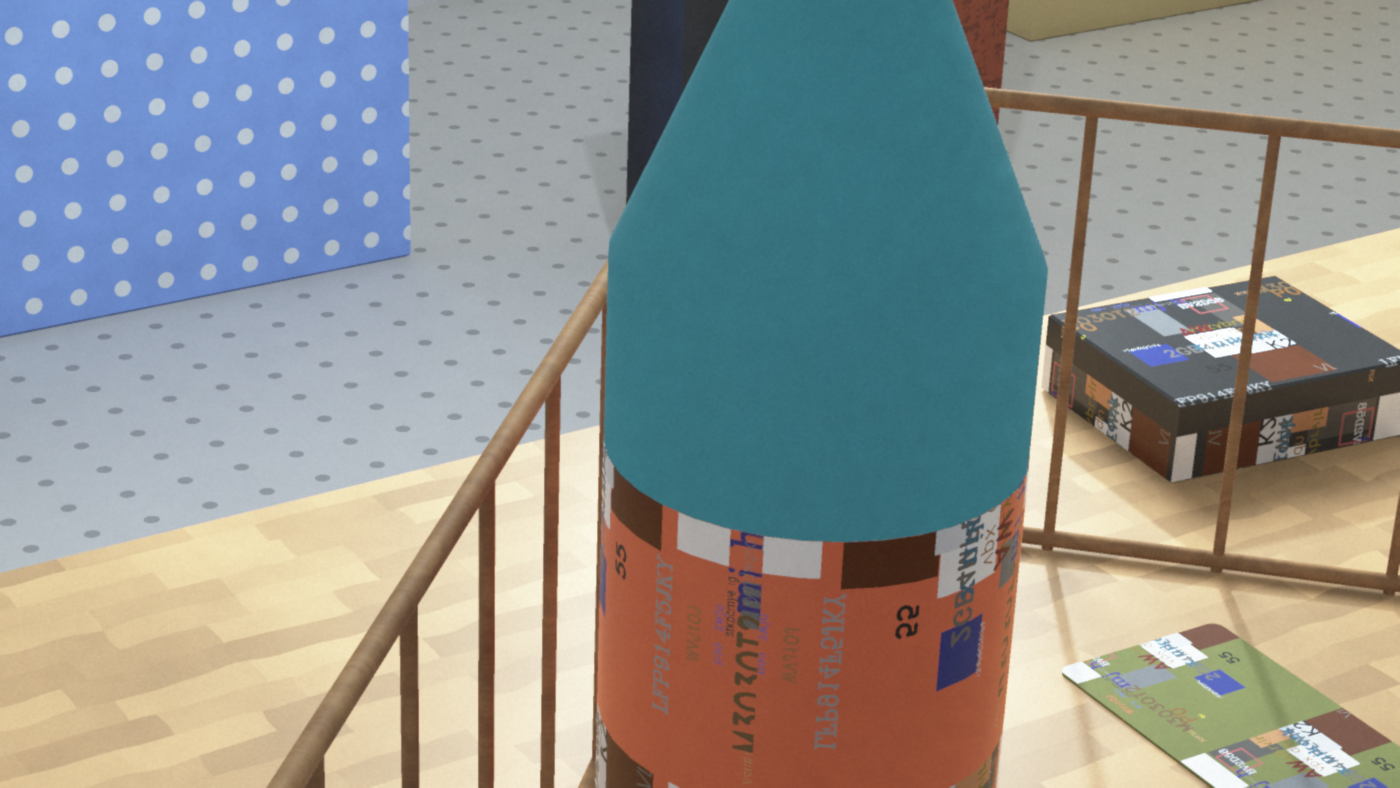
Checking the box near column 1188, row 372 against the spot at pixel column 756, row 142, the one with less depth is the spot at pixel column 756, row 142.
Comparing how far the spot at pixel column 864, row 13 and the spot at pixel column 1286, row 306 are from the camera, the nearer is the spot at pixel column 864, row 13.
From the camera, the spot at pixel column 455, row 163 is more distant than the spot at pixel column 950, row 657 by 2.92 metres.
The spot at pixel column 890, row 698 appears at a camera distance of 0.46 metres.
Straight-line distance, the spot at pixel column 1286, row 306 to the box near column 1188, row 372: 0.07 metres.
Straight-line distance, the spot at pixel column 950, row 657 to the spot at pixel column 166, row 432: 2.28 metres.
